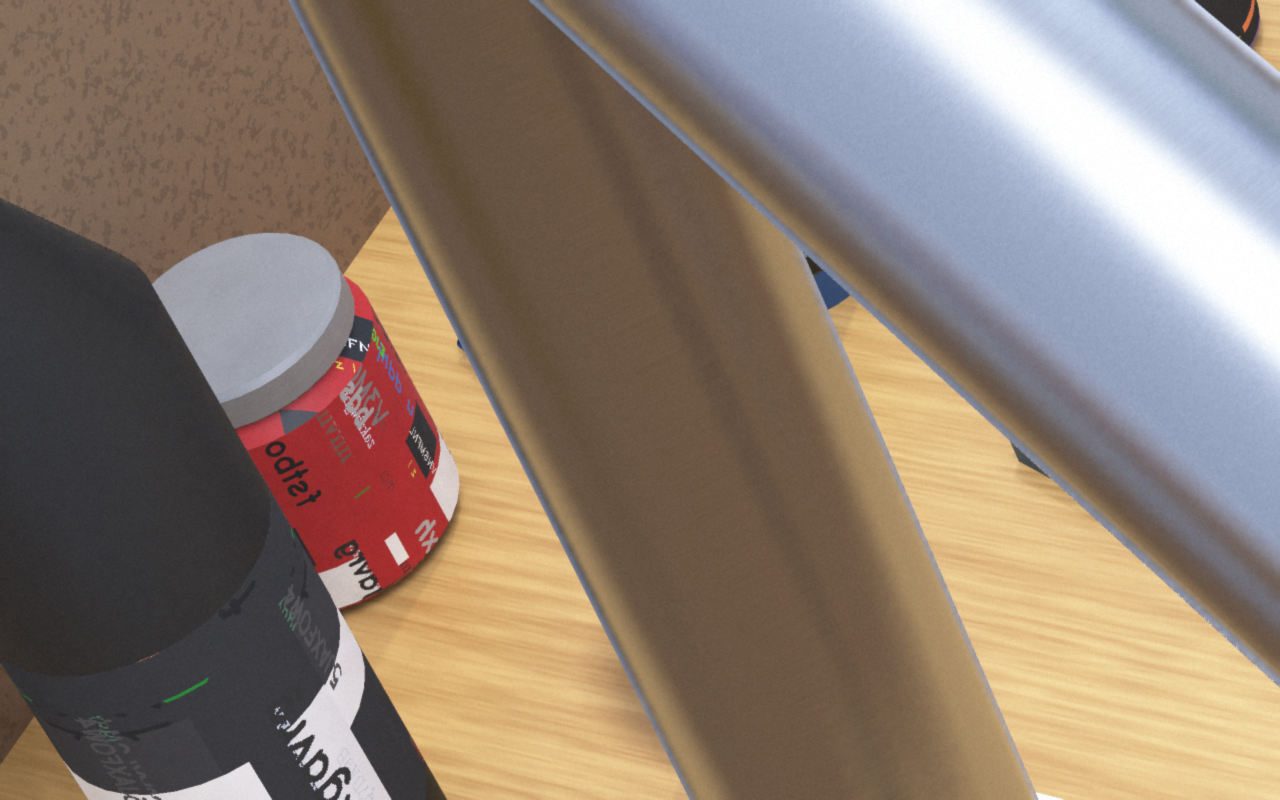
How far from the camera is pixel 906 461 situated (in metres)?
1.608

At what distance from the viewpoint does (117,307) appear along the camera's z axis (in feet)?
4.560

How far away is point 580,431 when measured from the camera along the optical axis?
0.996 m

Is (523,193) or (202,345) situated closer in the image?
(523,193)

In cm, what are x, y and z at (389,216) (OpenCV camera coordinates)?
(-8.5, -6.2, 178.5)

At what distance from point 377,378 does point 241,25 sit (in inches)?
6.23

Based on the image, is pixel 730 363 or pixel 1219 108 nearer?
pixel 1219 108

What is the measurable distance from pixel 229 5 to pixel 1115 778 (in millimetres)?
418

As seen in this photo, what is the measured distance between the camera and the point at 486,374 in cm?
100.4

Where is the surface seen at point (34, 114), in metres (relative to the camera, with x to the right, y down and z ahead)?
(-0.187, -0.088, 1.636)

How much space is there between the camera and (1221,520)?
0.737m

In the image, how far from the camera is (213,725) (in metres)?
1.445

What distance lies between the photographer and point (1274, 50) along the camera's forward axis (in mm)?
1683

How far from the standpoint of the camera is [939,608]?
1.069 m

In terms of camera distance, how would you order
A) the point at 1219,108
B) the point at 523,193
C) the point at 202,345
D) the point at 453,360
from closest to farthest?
the point at 1219,108 → the point at 523,193 → the point at 202,345 → the point at 453,360

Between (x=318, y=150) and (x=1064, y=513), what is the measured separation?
32.0 centimetres

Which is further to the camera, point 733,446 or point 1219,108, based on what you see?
point 733,446

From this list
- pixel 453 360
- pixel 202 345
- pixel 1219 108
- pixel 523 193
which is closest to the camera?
pixel 1219 108

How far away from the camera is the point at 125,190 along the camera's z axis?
1.675 meters

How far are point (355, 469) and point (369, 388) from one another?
0.025 metres

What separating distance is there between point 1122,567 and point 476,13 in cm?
65.4

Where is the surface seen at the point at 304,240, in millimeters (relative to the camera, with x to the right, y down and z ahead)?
(-103, -49, 1628)

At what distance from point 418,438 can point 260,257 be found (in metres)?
0.074
